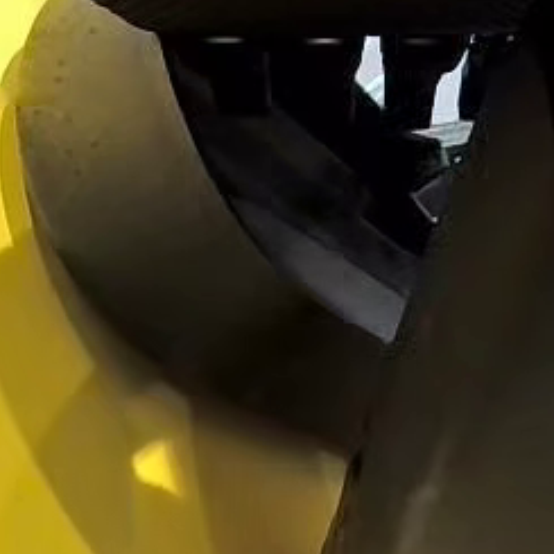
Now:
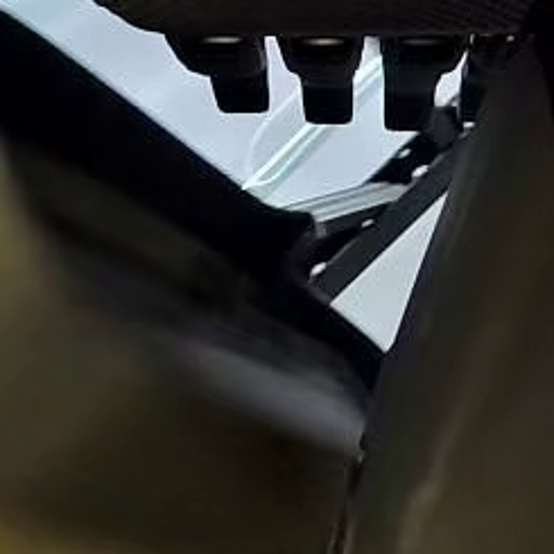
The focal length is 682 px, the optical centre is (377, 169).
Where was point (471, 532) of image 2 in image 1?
on the gripper
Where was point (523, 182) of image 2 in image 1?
on the gripper
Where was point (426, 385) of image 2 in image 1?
on the gripper
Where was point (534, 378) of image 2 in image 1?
on the gripper
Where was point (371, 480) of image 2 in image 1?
on the gripper
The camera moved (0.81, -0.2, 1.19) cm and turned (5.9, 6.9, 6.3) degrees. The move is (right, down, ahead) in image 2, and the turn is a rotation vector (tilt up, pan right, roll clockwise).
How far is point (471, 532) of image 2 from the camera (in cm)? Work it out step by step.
Match in image 1: it moves with the camera, so can't triangulate
Estimated depth: about 6.7 cm
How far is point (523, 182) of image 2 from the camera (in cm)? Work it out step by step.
Match in image 1: it moves with the camera, so can't triangulate
Estimated depth: about 5.6 cm
